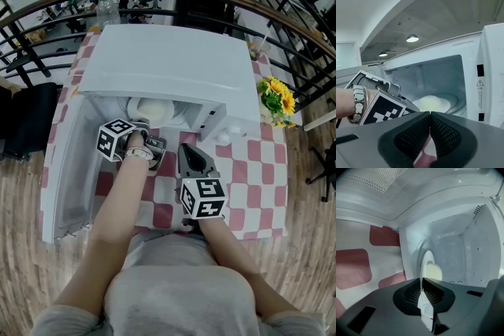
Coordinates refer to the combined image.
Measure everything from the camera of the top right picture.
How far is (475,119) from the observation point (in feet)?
0.499

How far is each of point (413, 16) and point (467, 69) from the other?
11.964 ft

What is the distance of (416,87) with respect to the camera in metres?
0.483

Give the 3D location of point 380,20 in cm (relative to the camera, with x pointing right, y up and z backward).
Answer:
(-91.4, 135.8, -139.7)

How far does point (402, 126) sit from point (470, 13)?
14.513 feet

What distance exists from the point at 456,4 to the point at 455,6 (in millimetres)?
120

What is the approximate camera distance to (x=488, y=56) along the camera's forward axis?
3.47 inches

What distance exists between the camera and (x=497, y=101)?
9.0 cm

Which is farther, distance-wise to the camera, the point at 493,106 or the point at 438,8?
the point at 438,8

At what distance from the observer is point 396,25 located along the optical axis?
2.922 m

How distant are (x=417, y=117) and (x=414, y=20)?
384.0 cm

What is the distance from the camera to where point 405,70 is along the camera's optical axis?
40.1cm

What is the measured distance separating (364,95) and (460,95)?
35.7 cm

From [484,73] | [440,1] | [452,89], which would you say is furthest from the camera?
[440,1]

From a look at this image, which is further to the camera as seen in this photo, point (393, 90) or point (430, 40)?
point (430, 40)

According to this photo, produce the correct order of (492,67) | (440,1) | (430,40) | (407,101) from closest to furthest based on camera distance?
(492,67), (407,101), (440,1), (430,40)

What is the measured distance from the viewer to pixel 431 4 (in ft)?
6.688

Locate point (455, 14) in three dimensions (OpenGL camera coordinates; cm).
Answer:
(148.5, 303.5, -256.3)

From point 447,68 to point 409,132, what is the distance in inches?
15.47

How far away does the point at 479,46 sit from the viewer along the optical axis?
108 millimetres

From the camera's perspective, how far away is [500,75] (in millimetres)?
79

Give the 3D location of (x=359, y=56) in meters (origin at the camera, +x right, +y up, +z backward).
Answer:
(-2.211, 0.928, -2.507)

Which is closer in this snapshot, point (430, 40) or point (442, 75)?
point (442, 75)
